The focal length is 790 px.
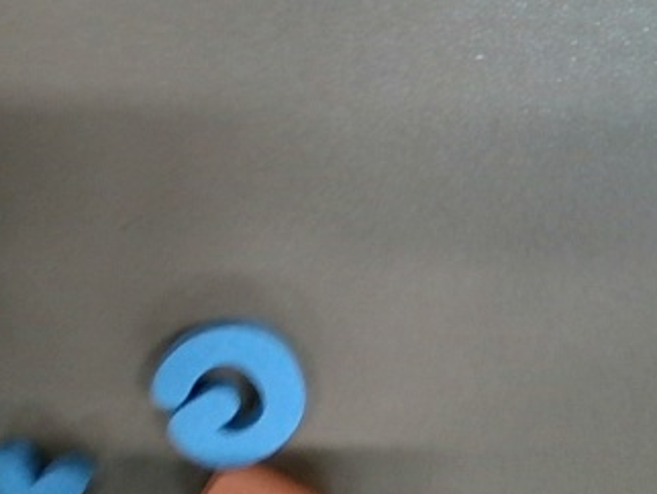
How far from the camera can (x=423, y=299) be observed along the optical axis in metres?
0.175

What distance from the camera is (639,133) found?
0.172m

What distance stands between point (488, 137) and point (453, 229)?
21 millimetres

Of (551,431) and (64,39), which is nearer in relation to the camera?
(64,39)

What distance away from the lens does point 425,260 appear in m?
0.174

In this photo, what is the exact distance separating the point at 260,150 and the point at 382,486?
82 mm

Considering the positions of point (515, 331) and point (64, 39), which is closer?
point (64, 39)

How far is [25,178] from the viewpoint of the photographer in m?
0.163

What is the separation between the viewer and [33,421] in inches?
6.83

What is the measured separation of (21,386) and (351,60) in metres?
0.101

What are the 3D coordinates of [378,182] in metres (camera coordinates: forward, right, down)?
(0.169, 0.010, -0.014)

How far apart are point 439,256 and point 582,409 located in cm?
4.9

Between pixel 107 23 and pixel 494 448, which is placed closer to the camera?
pixel 107 23

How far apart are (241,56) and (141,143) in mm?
28

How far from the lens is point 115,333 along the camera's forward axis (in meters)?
0.171

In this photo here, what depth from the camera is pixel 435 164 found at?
0.170m

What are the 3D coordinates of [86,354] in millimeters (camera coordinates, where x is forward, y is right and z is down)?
(172, -54, 24)

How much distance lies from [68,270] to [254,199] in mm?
43

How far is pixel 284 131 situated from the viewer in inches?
6.52

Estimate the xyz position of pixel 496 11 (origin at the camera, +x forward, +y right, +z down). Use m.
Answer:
(0.164, 0.034, -0.048)

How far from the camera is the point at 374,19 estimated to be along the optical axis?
0.163 m
